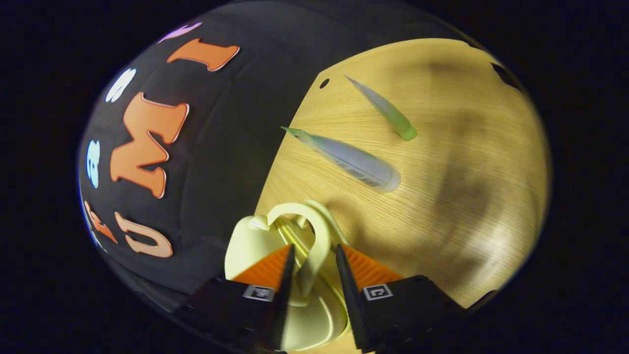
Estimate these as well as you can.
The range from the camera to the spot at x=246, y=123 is 543mm.
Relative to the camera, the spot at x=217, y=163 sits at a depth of 527mm.
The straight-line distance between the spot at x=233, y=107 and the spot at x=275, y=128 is 208mm.
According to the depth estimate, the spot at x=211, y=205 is 550mm from the camera.
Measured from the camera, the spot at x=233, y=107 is 490mm away.
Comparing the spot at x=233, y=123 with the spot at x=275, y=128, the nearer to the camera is the spot at x=233, y=123.
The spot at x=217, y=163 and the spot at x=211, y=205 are 202mm apart.
